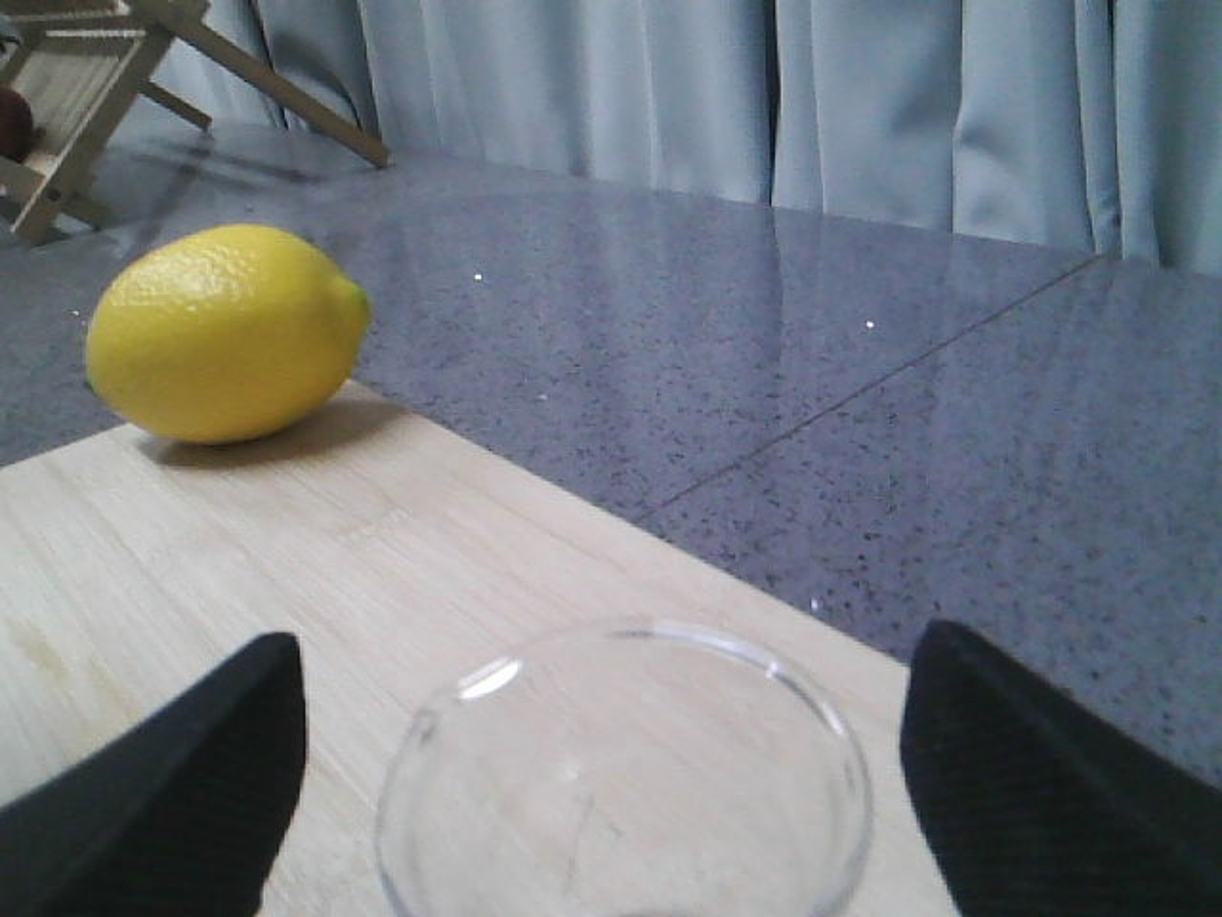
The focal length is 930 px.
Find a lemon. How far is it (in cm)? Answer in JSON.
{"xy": [226, 333], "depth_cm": 27.1}
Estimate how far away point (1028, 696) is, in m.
0.095
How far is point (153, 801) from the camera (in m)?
0.080
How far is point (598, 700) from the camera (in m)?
0.188
